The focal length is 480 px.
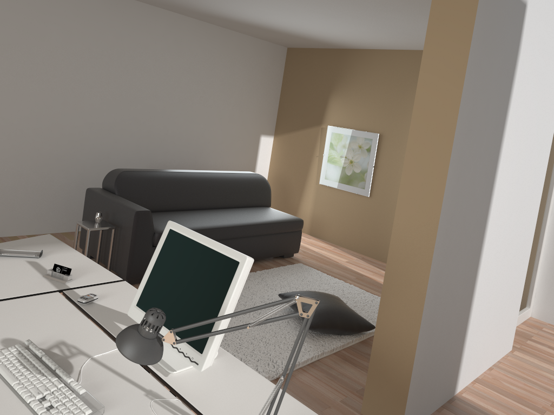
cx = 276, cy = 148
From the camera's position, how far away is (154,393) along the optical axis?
1468 mm

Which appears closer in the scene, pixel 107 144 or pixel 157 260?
pixel 157 260

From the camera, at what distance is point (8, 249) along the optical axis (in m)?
2.49

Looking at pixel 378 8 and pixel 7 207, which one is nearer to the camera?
pixel 378 8

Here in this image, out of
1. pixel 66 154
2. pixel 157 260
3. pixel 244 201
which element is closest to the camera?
pixel 157 260

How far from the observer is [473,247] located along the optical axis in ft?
9.38

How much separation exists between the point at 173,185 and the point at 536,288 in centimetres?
378

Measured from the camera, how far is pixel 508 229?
10.8 ft

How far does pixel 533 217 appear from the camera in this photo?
3706 mm

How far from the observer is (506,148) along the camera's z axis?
3.01 metres

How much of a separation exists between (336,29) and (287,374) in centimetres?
360

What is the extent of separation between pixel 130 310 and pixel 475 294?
2.21 meters

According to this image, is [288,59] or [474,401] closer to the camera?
[474,401]

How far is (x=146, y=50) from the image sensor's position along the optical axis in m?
5.51

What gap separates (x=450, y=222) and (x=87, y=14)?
13.7ft

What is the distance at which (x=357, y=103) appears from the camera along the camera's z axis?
6261 millimetres

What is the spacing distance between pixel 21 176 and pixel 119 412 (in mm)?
4015

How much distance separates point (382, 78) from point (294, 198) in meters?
2.14

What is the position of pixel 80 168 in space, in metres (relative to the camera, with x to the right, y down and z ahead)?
(-2.13, 0.21, 5.17)

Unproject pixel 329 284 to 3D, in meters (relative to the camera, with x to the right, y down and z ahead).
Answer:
(0.52, 1.33, 4.67)

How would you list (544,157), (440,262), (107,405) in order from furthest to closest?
(544,157)
(440,262)
(107,405)

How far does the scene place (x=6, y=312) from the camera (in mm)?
1828

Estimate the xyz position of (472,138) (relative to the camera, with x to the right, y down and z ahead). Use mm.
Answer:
(1064, -55, 2590)
